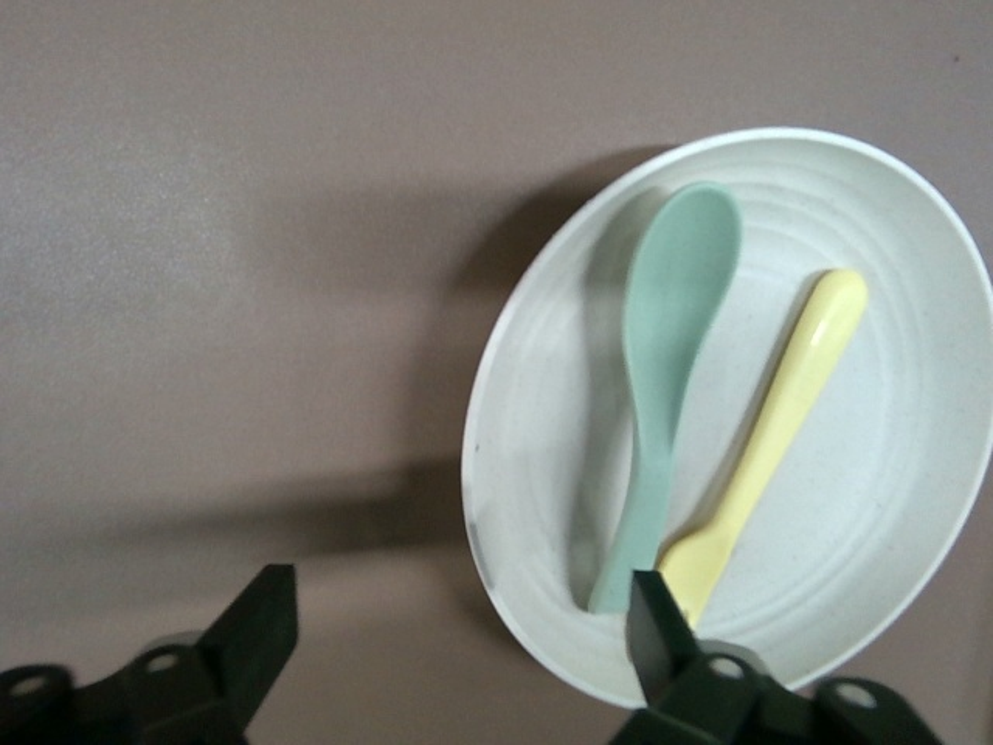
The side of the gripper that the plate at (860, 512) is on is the right.
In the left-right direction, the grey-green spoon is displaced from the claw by 67 millimeters right.
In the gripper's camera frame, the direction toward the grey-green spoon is up.
